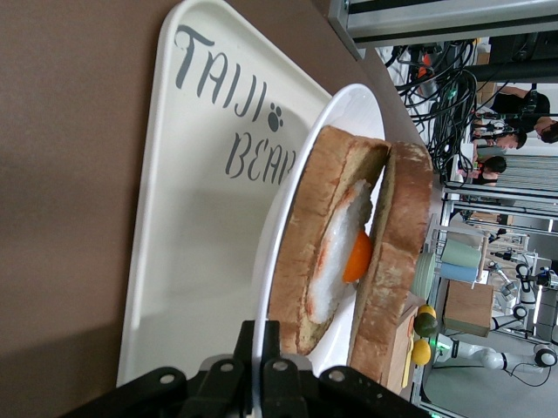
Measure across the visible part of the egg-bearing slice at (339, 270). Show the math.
Real size ≈ 8.9 cm
Edges: (325, 320), (365, 181)
Size in pixels = sqrt((365 - 325)^2 + (320 - 181)^2) = 145 px
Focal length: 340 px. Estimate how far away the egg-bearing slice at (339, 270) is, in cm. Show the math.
Depth = focal length * real size / size in pixels = 340 * 8.9 / 145 = 20.9 cm
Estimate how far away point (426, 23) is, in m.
0.280
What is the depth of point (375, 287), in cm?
17.9
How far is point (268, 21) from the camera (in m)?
0.222
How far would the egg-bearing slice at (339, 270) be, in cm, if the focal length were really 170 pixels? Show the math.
Depth = focal length * real size / size in pixels = 170 * 8.9 / 145 = 10.4 cm
